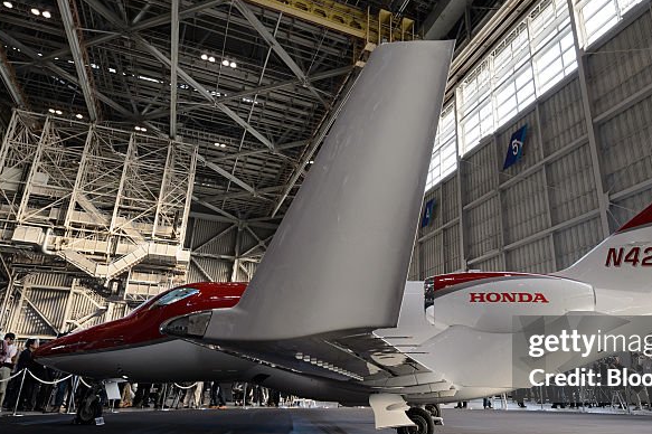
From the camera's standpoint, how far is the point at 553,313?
16.7ft

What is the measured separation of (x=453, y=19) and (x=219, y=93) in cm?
1078

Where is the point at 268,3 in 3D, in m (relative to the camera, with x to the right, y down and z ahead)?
(-1.60, -6.78, 14.67)

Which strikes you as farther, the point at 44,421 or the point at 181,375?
the point at 44,421

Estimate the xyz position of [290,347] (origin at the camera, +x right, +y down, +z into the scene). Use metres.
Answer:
(-0.18, 0.78, 2.64)

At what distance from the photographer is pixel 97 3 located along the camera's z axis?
52.9 feet

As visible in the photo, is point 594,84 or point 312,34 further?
point 312,34

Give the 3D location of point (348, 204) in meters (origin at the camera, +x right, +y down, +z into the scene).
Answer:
(0.11, -0.05, 1.77)

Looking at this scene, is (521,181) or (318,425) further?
(521,181)

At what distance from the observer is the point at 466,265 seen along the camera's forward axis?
2004 cm

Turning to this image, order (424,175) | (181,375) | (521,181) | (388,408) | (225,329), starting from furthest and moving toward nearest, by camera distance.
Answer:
(521,181)
(181,375)
(388,408)
(225,329)
(424,175)

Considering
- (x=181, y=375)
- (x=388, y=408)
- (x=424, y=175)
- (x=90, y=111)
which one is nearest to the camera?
(x=424, y=175)

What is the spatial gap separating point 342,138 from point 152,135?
72.5ft

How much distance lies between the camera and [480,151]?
2035 cm

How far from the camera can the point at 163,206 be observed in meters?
21.0

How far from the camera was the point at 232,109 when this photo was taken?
2173 centimetres

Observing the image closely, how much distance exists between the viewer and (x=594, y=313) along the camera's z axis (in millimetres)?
5099

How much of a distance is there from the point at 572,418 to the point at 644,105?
10047 mm

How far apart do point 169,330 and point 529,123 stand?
17.2m

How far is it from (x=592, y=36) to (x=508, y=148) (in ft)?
17.3

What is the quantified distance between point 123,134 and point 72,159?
2.31 m

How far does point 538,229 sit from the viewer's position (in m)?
15.9

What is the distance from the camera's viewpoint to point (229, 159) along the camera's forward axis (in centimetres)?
2378
